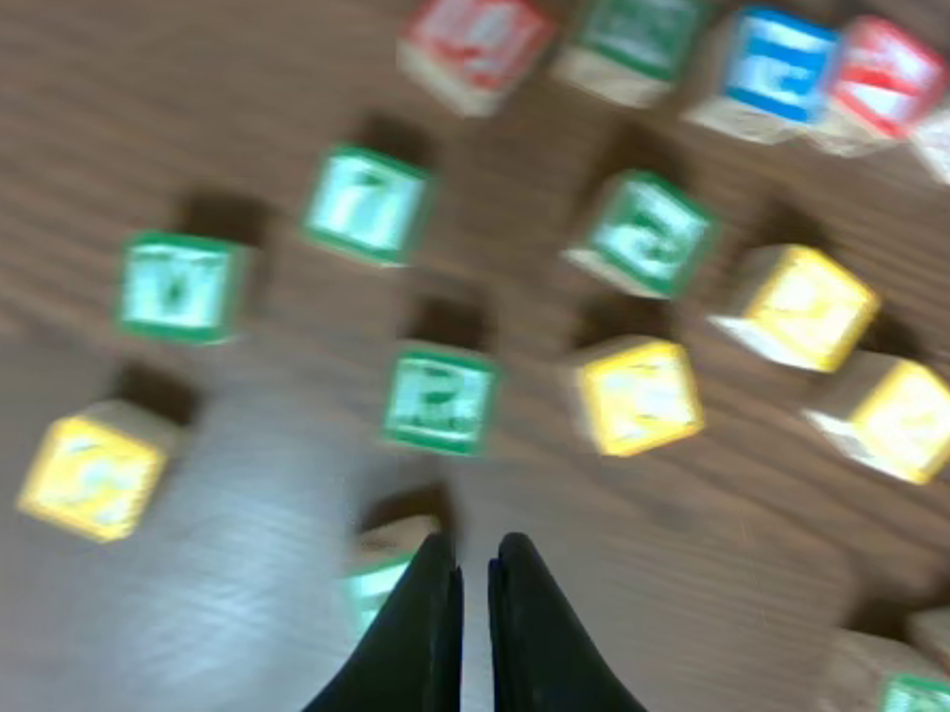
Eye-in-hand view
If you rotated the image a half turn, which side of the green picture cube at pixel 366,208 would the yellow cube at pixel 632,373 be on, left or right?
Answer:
left
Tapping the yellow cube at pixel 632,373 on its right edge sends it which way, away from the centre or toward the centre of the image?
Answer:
toward the centre
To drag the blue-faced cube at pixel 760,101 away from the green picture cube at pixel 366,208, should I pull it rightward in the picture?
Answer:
yes
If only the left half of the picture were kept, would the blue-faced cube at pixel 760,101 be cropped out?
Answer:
yes
